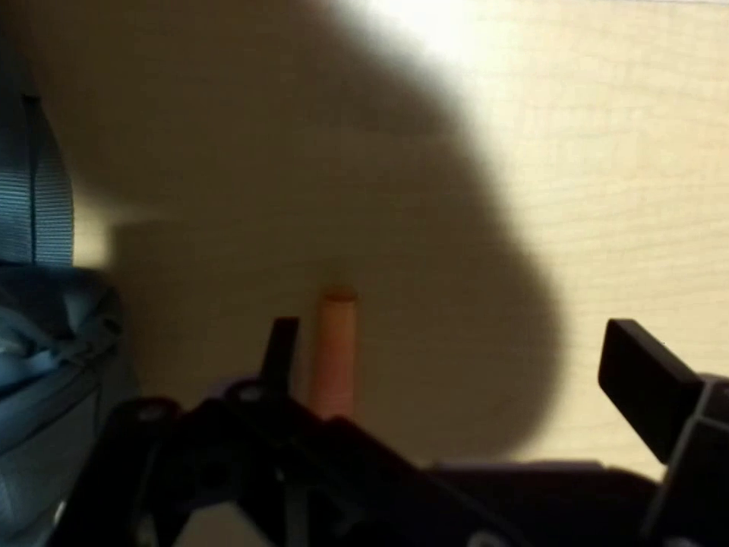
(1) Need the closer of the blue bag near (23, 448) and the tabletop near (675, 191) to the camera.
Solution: Of the tabletop near (675, 191) and the blue bag near (23, 448), the one nearer the lens is the blue bag.
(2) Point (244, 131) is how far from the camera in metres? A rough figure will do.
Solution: From the lens, point (244, 131) is about 0.26 meters away.
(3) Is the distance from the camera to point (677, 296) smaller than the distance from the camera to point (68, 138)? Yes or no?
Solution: no
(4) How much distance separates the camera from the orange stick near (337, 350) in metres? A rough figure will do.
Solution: The scene depth at the orange stick near (337, 350) is 0.28 meters.
